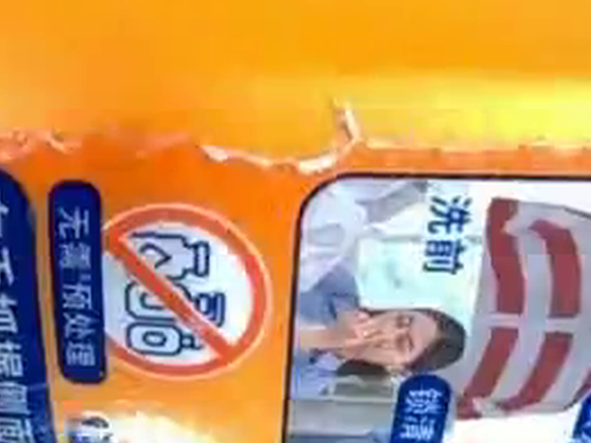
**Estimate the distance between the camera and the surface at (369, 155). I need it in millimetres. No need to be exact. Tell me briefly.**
Roughly 88 millimeters from the viewpoint.

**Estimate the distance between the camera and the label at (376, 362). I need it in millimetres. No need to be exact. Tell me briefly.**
Roughly 95 millimeters from the viewpoint.

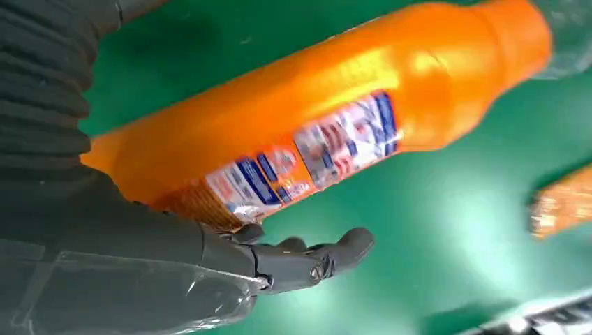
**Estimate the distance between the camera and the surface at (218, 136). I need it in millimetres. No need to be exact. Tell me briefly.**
Roughly 146 millimeters from the viewpoint.

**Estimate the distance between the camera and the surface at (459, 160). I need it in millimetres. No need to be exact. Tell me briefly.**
Roughly 285 millimeters from the viewpoint.

